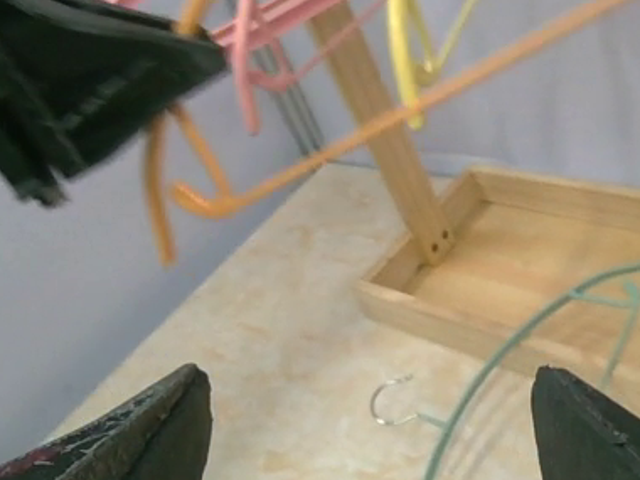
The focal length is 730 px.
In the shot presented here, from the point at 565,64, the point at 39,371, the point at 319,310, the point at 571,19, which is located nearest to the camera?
the point at 571,19

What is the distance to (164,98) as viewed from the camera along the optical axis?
0.318 meters

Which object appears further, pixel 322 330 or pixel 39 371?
pixel 39 371

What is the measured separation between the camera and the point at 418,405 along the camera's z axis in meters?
0.714

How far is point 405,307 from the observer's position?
76.6 cm

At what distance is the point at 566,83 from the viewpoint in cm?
82.8

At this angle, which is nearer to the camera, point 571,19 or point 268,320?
point 571,19

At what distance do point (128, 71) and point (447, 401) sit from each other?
50.3 cm

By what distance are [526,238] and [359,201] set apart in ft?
0.936

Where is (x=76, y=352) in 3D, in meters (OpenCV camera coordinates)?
(-0.317, 0.150, 0.987)

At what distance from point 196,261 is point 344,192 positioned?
0.787 feet

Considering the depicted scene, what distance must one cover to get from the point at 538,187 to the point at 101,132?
25.05 inches

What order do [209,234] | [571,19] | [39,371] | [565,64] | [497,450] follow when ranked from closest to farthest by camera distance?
1. [497,450]
2. [571,19]
3. [565,64]
4. [39,371]
5. [209,234]

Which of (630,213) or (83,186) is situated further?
(83,186)

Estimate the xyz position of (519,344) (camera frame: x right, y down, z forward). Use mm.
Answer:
(187, 97, 660)

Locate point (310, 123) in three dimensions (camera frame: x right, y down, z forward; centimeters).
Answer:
(-1.1, -18.3, 117.4)

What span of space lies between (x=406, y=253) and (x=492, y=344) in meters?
0.186

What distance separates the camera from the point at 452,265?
0.847 m

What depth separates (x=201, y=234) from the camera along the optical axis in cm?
109.4

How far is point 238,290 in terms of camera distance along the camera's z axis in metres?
0.999

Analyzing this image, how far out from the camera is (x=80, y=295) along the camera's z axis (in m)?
0.978

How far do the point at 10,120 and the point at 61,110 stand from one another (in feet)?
0.067

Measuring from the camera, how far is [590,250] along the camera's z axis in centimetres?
77.3
